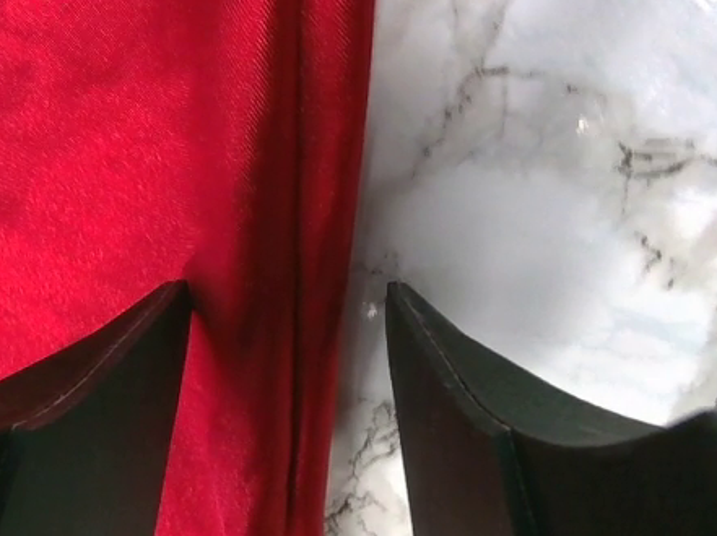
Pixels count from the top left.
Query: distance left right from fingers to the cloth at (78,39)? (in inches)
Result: 1.8 in to the left
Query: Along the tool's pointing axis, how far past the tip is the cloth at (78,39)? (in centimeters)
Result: 3.8 cm
